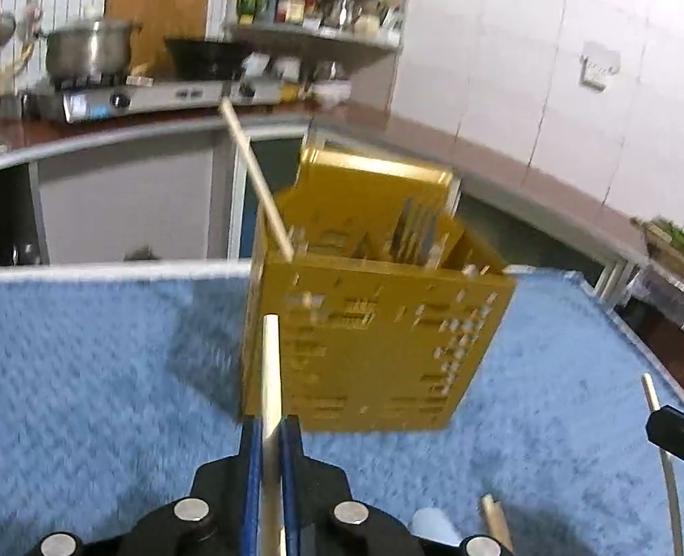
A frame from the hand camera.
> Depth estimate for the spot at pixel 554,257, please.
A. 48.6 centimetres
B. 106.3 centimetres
B. 106.3 centimetres
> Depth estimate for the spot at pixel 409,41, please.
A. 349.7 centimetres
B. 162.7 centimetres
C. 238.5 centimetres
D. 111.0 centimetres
B. 162.7 centimetres
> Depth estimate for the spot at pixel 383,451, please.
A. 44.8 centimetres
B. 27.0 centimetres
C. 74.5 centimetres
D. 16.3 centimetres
B. 27.0 centimetres
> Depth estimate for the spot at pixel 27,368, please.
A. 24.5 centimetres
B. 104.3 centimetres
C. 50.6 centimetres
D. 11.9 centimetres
A. 24.5 centimetres
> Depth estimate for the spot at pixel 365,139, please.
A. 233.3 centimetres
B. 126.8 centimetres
B. 126.8 centimetres
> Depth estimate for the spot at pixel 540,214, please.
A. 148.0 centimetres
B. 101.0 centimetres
B. 101.0 centimetres
